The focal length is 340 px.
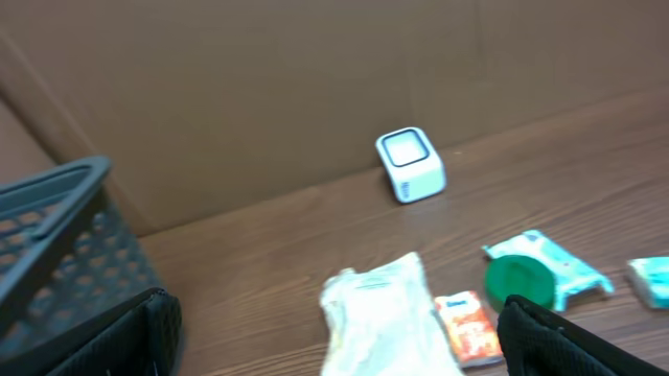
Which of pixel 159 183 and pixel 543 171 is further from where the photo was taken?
pixel 159 183

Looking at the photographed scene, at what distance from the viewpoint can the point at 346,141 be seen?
71.5 cm

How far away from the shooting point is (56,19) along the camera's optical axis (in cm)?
55.8

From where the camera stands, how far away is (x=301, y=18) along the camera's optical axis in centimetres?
58.1

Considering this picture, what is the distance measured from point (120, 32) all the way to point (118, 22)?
1.6 centimetres

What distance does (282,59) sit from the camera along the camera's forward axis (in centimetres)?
61.7

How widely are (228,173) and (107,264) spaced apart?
39.6cm

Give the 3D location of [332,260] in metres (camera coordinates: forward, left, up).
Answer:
(0.551, 0.004, -0.116)

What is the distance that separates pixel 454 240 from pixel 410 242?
0.066m

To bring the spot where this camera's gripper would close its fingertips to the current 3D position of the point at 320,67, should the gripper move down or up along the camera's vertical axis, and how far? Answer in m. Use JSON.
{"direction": "up", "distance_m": 0.259}

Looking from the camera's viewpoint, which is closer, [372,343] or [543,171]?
[372,343]

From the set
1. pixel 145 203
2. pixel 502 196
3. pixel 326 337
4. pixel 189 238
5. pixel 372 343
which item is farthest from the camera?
pixel 145 203

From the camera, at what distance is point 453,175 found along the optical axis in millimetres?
642

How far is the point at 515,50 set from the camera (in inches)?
25.11

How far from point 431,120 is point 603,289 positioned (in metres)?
0.421

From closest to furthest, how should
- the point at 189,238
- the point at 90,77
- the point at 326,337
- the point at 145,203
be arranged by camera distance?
the point at 326,337
the point at 90,77
the point at 189,238
the point at 145,203

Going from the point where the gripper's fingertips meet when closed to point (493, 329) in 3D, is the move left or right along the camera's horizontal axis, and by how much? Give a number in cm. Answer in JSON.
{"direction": "right", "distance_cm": 17.8}

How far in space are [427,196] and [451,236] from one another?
0.358 ft

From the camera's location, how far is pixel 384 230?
575mm

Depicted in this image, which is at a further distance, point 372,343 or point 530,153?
point 530,153

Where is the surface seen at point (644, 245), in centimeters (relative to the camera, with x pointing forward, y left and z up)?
(42.2, -38.8, -7.2)

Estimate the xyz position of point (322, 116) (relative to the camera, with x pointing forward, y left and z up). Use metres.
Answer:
(0.683, 0.026, 0.146)

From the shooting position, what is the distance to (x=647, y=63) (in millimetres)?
672

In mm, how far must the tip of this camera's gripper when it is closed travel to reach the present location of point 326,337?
382

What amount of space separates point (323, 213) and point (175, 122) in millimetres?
345

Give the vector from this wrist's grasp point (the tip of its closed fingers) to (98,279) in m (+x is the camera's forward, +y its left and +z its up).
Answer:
(0.249, 0.242, -0.059)

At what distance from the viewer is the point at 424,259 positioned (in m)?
0.502
